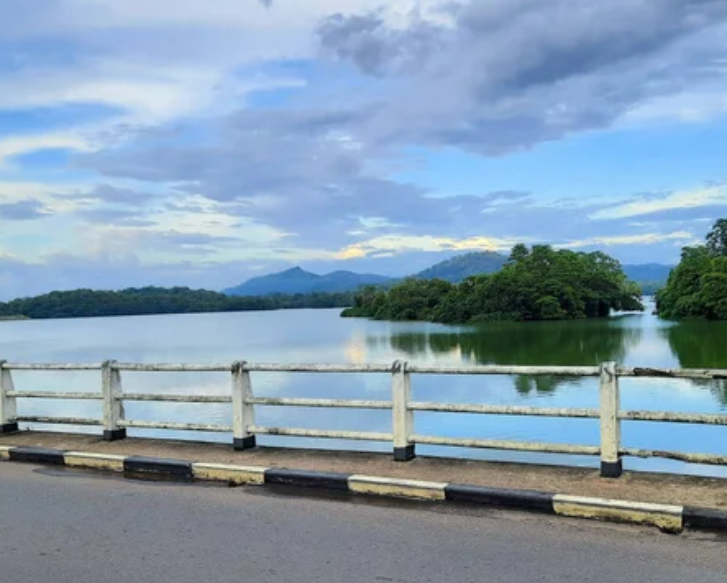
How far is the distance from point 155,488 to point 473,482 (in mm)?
3219

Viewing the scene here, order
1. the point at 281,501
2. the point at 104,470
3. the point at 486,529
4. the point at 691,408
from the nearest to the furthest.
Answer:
the point at 486,529 → the point at 281,501 → the point at 104,470 → the point at 691,408

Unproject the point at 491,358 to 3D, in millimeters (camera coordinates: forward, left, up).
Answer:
(46887, -7473, -3958)

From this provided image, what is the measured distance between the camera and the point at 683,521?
605cm

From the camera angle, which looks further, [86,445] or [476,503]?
[86,445]

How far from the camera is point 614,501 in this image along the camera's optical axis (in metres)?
6.34

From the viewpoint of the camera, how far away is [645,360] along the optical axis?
43294 mm

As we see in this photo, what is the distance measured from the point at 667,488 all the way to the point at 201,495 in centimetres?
425

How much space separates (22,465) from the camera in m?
9.50

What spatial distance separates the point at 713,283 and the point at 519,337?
28.1m

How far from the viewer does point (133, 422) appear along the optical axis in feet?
33.2

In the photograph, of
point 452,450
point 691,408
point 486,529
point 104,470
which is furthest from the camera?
point 691,408

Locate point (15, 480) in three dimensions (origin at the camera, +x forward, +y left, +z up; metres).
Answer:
(8.54, 3.81, -2.06)

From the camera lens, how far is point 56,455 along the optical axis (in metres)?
9.46

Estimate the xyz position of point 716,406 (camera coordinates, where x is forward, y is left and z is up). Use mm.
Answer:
(25849, -11298, -3697)

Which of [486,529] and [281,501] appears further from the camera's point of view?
[281,501]

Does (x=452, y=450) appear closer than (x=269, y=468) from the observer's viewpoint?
No

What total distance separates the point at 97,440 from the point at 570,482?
626cm

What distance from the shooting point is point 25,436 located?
11101mm

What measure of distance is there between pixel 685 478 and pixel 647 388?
25.1 m

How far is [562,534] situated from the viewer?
5938 mm

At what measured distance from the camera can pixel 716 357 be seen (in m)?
42.1

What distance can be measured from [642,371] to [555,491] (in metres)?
1.47
